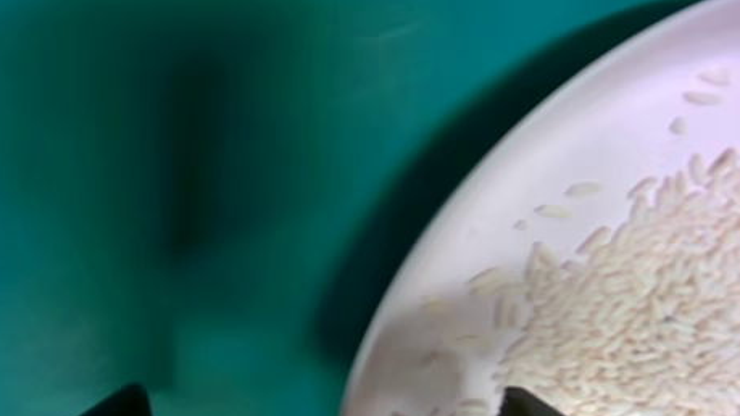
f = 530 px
### Relative move from jaws to the rice seen at (676,345)? Round it. Reply in plain English.
Travel 7 cm to the right, 0 cm up and 2 cm forward.

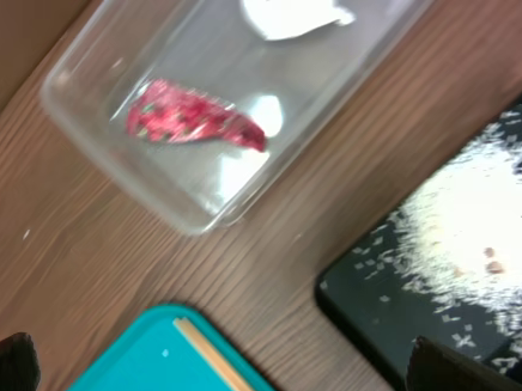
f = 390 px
### Relative move from jaws to the wooden chopstick? Round it. Reply in plain English.
Travel 2 cm to the right, 24 cm down and 20 cm forward.

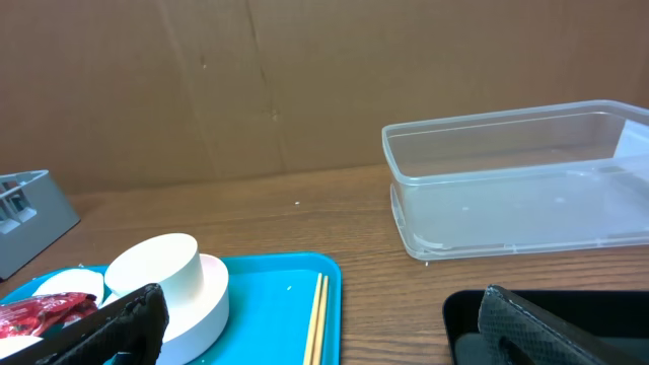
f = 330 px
### Relative move from jaws to the black tray seen at (609,313)? Round it. Reply in plain English.
Travel 22 cm to the right, 12 cm down and 11 cm forward.

